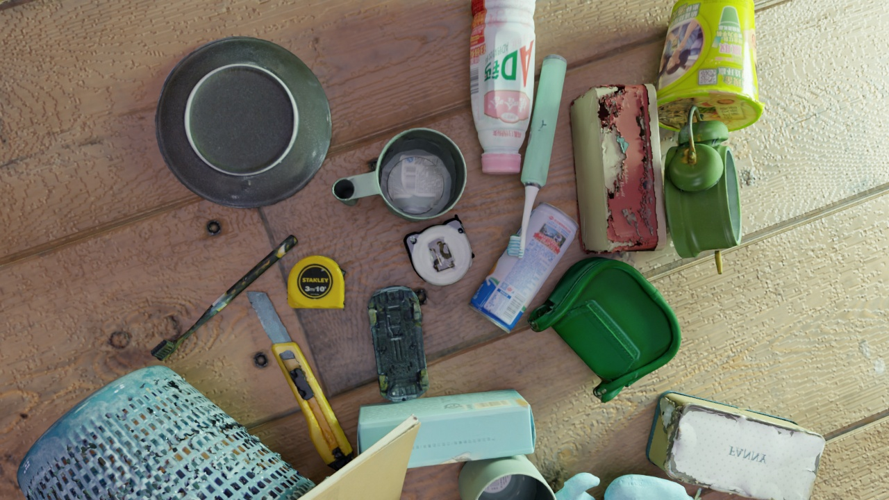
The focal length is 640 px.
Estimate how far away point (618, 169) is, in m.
0.616
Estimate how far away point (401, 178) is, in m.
0.586
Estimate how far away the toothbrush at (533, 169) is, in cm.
65.8
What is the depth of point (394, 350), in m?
0.643
